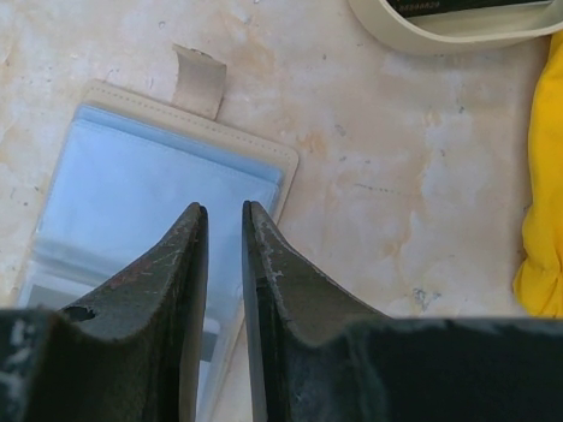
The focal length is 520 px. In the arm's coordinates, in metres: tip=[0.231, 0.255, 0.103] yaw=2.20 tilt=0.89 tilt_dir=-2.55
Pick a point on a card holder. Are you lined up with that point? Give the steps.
Card holder: pixel (138, 188)
Spot straight below the gripper: (218, 193)
Offset right in the image ≈ -0.036 m
Offset up in the image ≈ 0.001 m
Image right, in the arm's axes = (cos(yaw), sin(yaw)) = (cos(2.20), sin(2.20)) = (-0.589, 0.808)
Image up, in the arm's axes = (-sin(yaw), cos(yaw)) = (-0.808, -0.589)
Move = offset right × image right + offset up × image up = -0.036 × (-0.589, 0.808) + 0.001 × (-0.808, -0.589) = (0.020, -0.030) m
New position = tip + move = (0.231, 0.255) + (0.020, -0.030) = (0.251, 0.225) m
Length of the move = √(0.020² + (-0.030)²) = 0.036 m
Lined up (within 0.02 m)? 0.036 ≥ 0.02, so no
